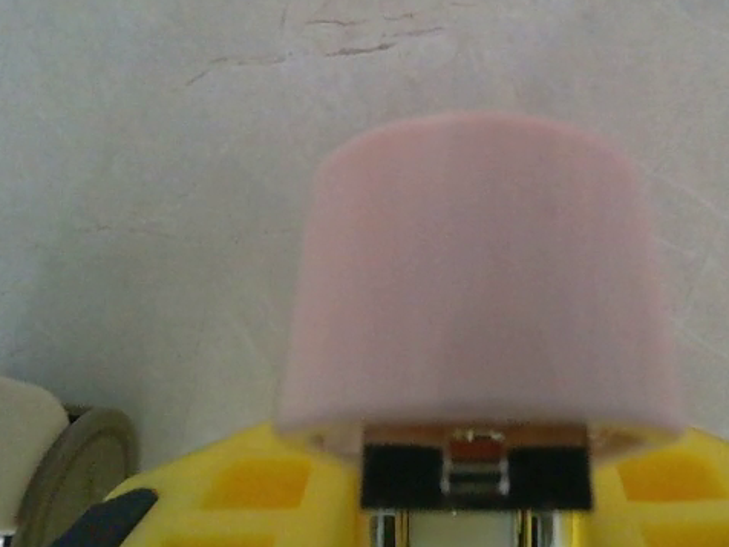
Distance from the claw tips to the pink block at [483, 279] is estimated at 42 mm.
